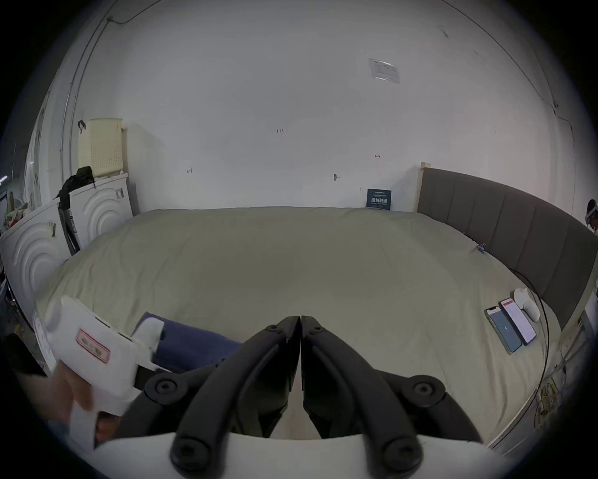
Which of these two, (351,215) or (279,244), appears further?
(351,215)

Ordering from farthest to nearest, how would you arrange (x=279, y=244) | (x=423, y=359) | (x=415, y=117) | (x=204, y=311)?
(x=415, y=117) > (x=279, y=244) > (x=204, y=311) > (x=423, y=359)

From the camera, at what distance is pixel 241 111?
2.810 feet

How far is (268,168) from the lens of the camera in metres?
1.011

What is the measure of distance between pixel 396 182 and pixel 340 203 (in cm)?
41.8

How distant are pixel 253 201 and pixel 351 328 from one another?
0.986 metres

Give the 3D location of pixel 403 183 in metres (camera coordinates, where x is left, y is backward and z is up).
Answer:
(-0.705, -1.024, 0.381)

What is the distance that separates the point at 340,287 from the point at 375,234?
1.145ft

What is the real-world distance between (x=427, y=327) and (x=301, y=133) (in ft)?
3.486

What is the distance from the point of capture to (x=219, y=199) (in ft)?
3.558

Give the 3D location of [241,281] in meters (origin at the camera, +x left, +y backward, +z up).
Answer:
(0.133, -0.388, -0.095)

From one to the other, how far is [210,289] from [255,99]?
1065mm

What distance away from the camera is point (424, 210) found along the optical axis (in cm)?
91.0

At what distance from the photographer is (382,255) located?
1.607 ft

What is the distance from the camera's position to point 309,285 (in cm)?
37.9

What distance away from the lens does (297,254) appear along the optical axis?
503mm

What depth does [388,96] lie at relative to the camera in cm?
78.7

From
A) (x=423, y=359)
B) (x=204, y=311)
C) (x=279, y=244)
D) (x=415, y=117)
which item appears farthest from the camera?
(x=415, y=117)

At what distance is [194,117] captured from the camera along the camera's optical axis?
846 mm

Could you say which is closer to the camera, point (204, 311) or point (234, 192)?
point (204, 311)

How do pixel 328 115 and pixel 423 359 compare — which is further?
pixel 328 115

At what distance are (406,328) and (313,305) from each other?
0.614ft

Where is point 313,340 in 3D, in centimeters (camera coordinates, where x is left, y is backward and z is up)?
(-0.7, -7.4, -4.7)
